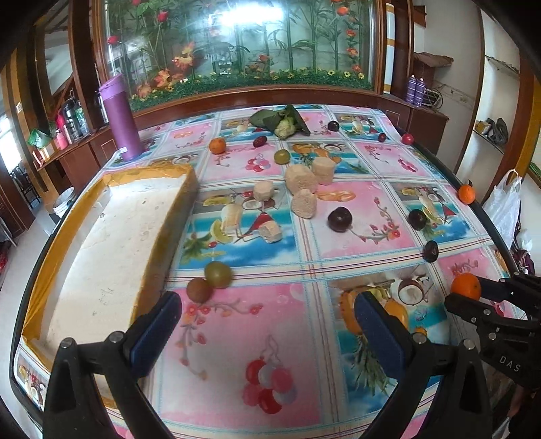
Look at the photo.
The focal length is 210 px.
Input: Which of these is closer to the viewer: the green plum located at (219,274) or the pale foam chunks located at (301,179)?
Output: The green plum
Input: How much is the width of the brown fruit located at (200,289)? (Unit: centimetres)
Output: Roughly 2.3 centimeters
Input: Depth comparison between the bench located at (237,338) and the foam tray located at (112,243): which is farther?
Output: The foam tray
